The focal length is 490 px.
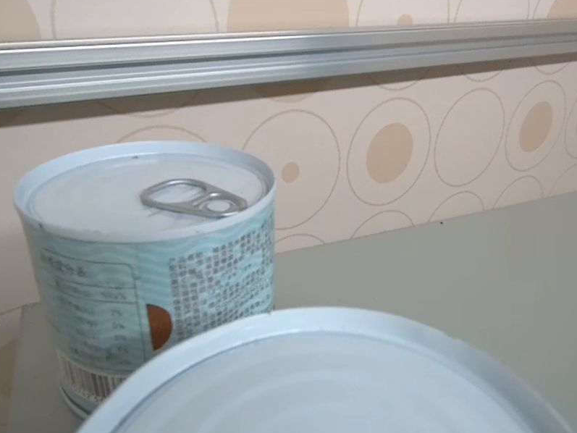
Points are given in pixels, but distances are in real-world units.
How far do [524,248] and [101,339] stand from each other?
212mm

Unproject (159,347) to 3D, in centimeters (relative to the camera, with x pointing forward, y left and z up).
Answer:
(13.6, 3.4, -3.4)

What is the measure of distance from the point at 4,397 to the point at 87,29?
10.39 inches

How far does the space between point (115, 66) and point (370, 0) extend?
0.211 m

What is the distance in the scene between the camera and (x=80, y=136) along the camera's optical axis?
1.141 ft

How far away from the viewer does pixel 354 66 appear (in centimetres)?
38.2

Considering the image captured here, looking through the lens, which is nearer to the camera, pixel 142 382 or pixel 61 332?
pixel 142 382

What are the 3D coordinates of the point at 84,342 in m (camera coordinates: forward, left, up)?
(0.139, 0.055, -0.033)

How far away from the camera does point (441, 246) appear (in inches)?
9.92

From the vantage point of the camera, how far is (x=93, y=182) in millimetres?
156

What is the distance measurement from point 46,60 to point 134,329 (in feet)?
0.719

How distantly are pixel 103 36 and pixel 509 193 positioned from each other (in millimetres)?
483

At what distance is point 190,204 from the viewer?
0.144 metres

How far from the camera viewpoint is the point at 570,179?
64.5 cm

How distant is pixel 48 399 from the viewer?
163 millimetres

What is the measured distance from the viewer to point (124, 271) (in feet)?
0.415

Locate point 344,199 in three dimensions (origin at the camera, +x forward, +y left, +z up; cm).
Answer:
(47.5, -5.7, 1.4)

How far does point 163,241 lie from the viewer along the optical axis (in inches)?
4.90

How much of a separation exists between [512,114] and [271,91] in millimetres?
308
